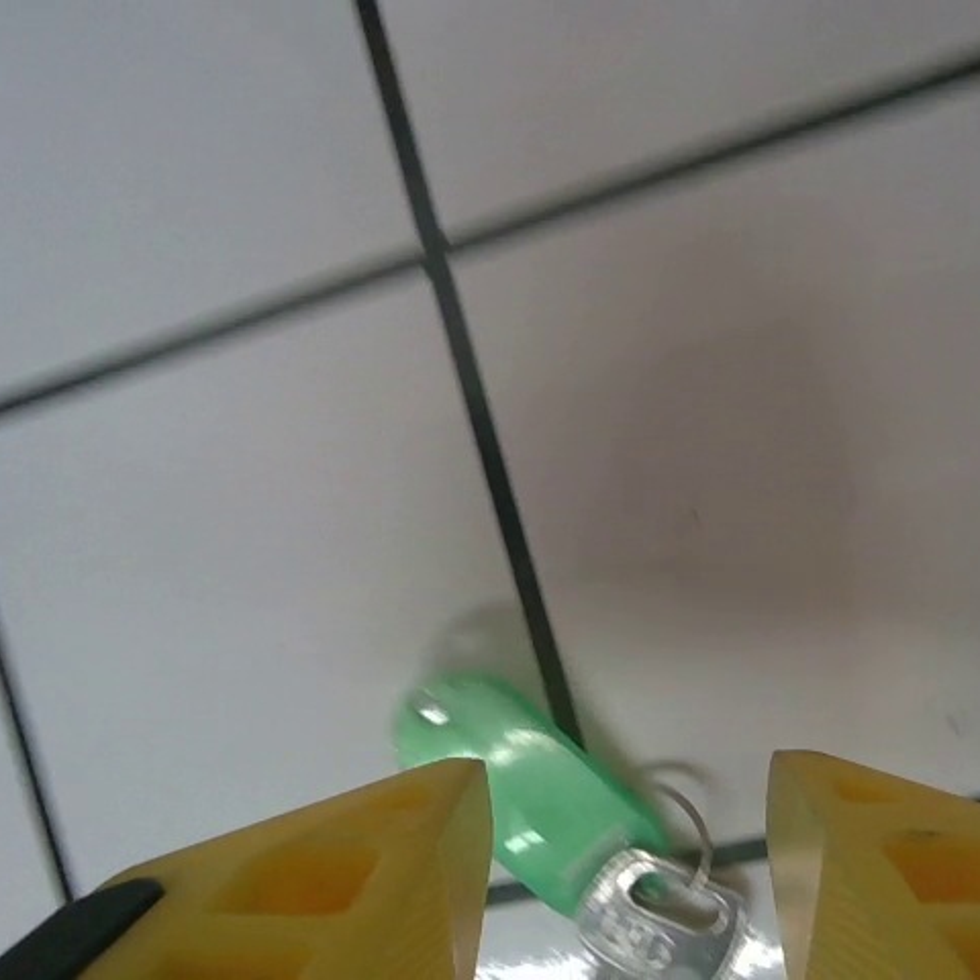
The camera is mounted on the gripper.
[request] Give me the in-plane correction for aiming the gripper at the green key at (562, 815). Reply in plain English.
[reply] The offset is 0.9 cm left and 2.6 cm down.
[request] How far does the hand need to go straight ahead to be even with the green key at (562, 815)? Reply in plain English.
[reply] 2.1 cm from the fingertips.
